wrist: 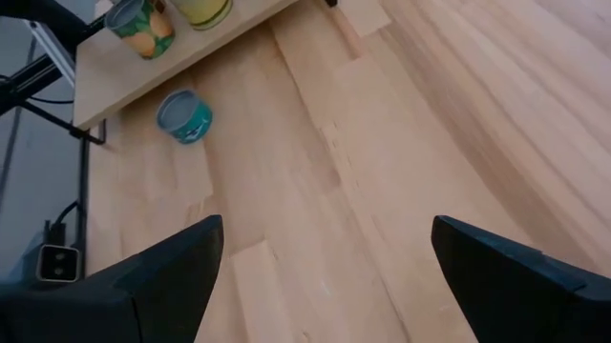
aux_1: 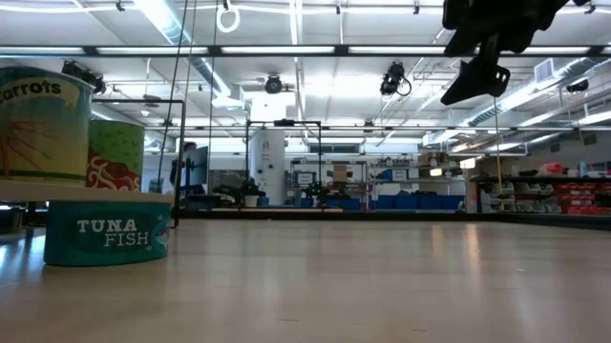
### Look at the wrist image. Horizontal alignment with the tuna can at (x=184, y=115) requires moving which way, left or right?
left

